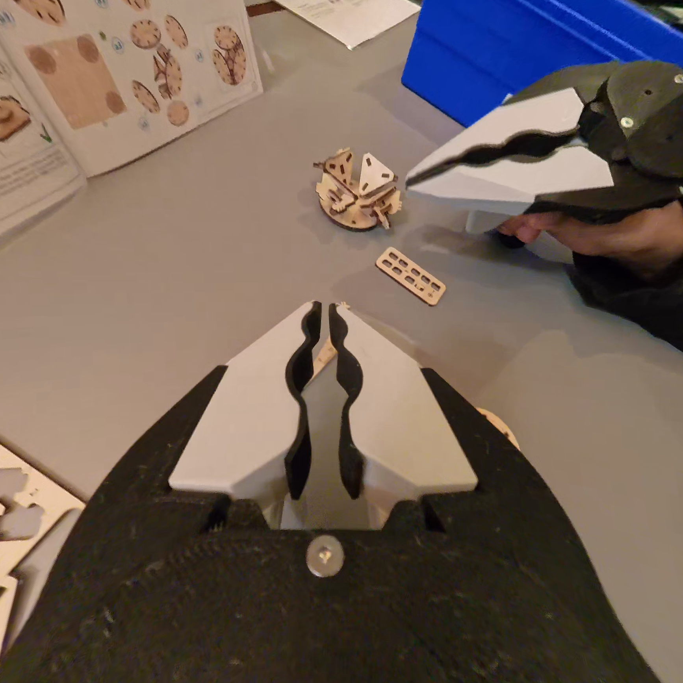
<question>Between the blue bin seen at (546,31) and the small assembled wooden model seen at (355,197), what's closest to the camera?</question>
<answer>small assembled wooden model</answer>
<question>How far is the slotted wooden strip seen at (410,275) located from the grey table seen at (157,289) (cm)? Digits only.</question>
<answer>17.0</answer>
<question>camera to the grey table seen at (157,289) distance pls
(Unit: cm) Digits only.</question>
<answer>18.4</answer>
